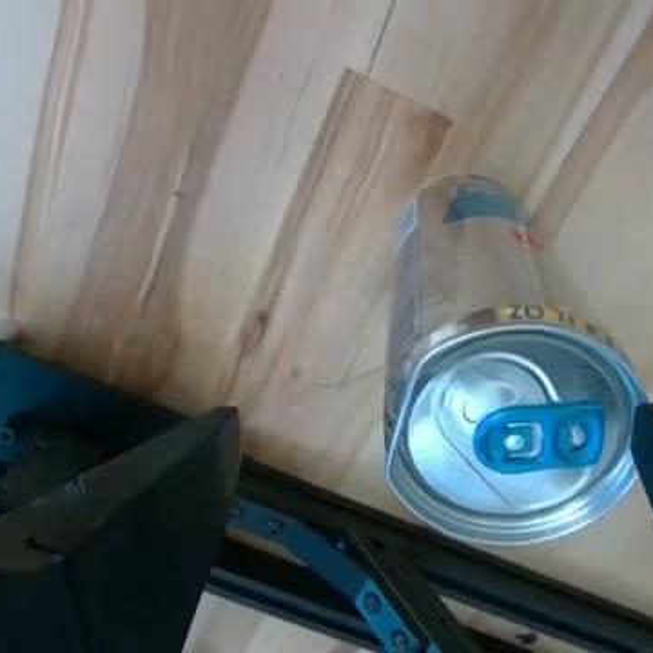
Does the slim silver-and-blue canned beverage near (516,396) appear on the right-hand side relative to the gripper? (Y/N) Y
